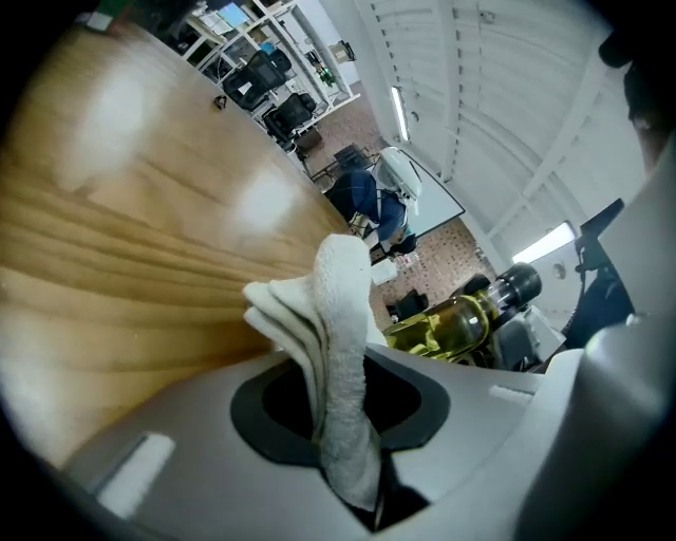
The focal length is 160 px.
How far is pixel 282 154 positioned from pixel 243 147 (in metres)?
0.20

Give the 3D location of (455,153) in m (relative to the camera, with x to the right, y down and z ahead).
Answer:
(2.182, -2.111, 2.163)

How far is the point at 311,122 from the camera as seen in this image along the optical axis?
7.494ft

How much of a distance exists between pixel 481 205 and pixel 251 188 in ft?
12.16

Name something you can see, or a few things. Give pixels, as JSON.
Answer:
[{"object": "bottle", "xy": [456, 323]}]

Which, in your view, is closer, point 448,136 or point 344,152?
point 448,136

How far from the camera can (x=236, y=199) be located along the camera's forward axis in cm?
16.6

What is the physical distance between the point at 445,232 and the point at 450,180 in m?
1.34

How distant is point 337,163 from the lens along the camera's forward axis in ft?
12.14

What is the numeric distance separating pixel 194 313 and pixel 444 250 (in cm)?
329.9

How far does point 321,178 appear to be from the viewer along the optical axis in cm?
399.2

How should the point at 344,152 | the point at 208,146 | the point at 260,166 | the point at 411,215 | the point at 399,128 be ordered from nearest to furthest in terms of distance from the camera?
the point at 208,146
the point at 260,166
the point at 411,215
the point at 399,128
the point at 344,152

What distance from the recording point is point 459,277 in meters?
2.43

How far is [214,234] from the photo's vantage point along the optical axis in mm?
125

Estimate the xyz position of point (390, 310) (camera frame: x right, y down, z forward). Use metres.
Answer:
(0.812, 0.649, 2.341)

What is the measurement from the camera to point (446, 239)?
2.65 meters

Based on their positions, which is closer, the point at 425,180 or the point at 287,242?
the point at 287,242

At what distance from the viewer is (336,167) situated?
12.362 ft
